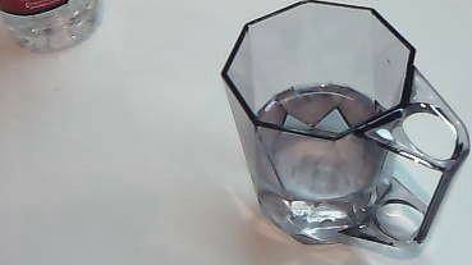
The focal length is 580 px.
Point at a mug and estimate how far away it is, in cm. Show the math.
Pixel: (324, 83)
Opposite edges: (315, 0), (384, 244)
Span in pixels = sqrt((384 - 315)^2 + (244 - 0)^2) = 254 px
Physical span: about 12.6 cm
Depth = focal length * physical span / span in pixels = 580 * 12.6 / 254 = 28.8 cm
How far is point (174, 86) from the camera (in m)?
0.379
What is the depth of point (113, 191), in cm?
32.9
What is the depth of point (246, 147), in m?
0.256
